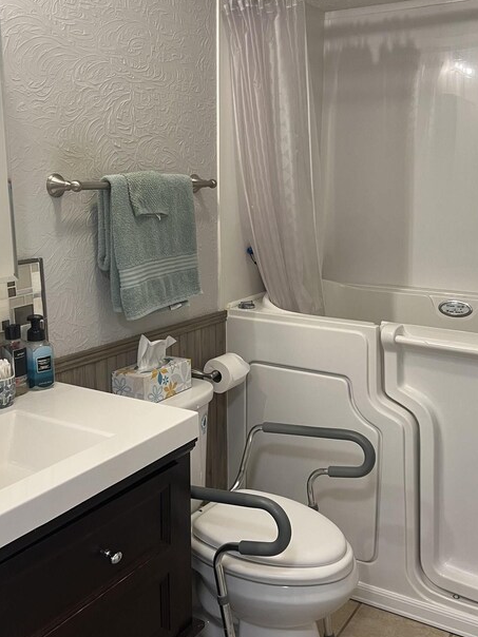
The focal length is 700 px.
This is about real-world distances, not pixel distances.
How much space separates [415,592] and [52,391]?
1297 millimetres

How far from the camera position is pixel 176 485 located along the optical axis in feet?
4.77

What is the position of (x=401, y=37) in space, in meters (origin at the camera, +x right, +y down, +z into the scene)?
(0.64, -1.11, 2.74)

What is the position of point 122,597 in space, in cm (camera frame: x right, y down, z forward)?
(-22, 54, 134)

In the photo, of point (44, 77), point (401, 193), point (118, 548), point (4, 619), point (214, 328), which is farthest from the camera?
point (401, 193)

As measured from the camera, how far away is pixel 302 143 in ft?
7.44

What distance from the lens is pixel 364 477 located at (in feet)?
7.17

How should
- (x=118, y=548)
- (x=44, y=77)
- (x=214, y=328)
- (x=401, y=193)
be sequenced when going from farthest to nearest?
(x=401, y=193) > (x=214, y=328) > (x=44, y=77) > (x=118, y=548)

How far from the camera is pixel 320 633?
208 cm

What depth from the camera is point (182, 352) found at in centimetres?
221

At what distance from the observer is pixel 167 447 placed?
1.38 metres

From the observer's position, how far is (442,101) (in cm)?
271

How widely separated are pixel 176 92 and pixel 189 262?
52cm

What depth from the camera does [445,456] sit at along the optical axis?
207 centimetres

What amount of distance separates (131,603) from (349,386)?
103 cm

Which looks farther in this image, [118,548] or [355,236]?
[355,236]

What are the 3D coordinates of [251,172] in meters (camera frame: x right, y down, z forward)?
(0.04, -0.49, 2.32)

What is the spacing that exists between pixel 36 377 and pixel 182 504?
470 millimetres

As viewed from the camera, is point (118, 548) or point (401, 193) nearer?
point (118, 548)

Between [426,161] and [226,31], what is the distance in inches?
39.0

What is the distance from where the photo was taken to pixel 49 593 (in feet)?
3.83

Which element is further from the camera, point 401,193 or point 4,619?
point 401,193

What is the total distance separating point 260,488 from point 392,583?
20.7 inches
